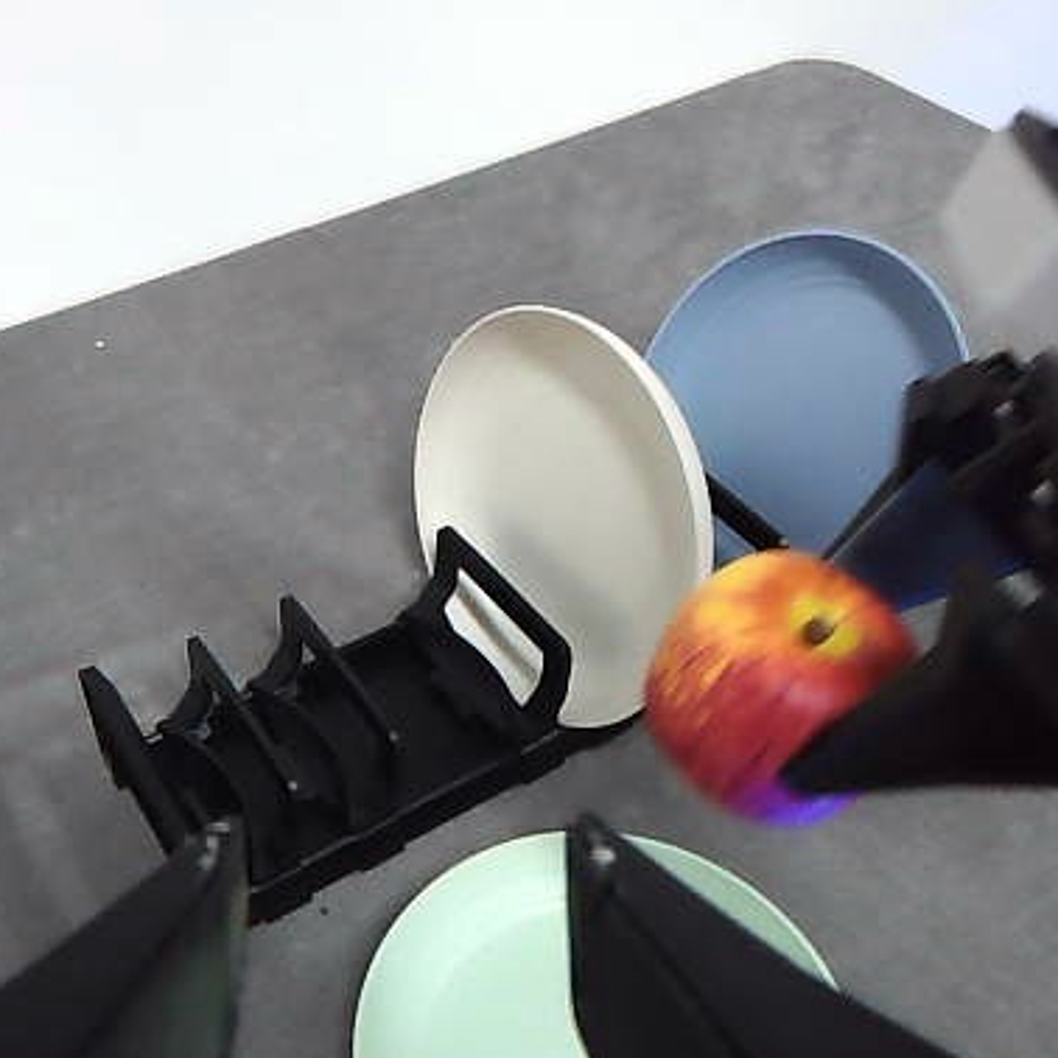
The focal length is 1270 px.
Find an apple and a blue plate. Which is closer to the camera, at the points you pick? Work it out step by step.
Apple: pixel (782, 642), depth ≈ 33.2 cm
Blue plate: pixel (787, 356), depth ≈ 67.2 cm
Compare the depths: 33.2 < 67.2
Answer: apple
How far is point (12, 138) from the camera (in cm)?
82.4
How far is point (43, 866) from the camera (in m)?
0.596
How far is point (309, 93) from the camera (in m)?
0.918
